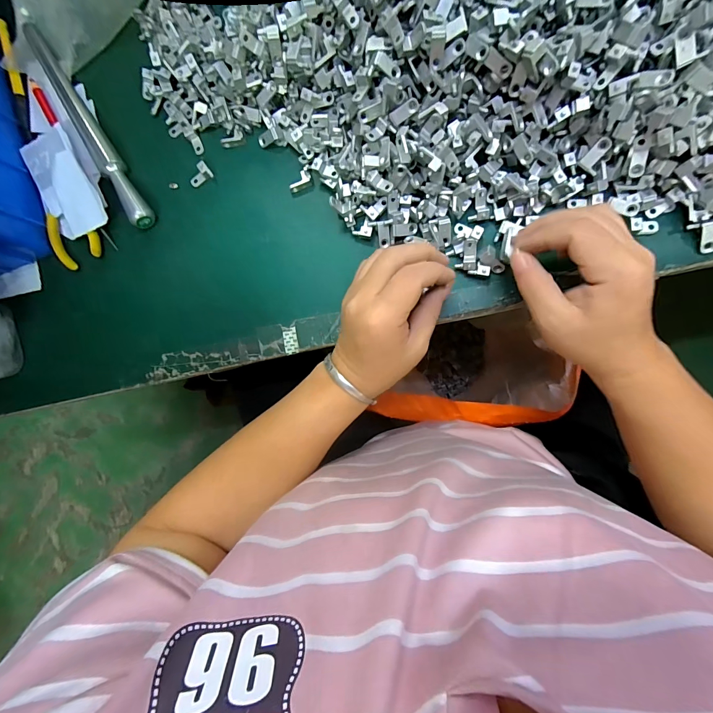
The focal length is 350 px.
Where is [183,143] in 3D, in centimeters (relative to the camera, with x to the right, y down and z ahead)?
(-16.4, -20.1, 33.4)

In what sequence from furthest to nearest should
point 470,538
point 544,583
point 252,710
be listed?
point 470,538 > point 544,583 > point 252,710

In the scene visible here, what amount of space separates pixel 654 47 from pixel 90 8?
0.455 meters

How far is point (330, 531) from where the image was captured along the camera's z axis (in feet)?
0.673

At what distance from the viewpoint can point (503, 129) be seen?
0.886 feet

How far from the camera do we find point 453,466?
0.264 m

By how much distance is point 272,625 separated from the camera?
156mm

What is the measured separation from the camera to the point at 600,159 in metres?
0.271

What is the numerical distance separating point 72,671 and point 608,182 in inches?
16.86

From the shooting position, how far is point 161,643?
143mm

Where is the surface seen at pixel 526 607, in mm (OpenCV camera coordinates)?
(81, 120, 169)

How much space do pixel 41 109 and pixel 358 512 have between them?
18.75 inches

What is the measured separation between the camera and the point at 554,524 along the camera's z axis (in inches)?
7.85

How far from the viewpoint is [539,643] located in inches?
6.01

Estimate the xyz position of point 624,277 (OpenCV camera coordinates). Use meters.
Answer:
(0.155, -0.046, 0.204)

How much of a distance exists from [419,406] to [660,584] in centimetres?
29.3

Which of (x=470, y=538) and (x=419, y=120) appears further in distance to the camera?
(x=419, y=120)

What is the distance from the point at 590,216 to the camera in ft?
0.736

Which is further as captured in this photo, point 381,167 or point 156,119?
point 156,119

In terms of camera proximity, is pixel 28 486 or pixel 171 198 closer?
pixel 171 198

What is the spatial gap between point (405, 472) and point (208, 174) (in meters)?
0.315

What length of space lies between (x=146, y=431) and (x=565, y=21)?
1.355 meters

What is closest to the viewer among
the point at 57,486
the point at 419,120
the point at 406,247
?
the point at 406,247
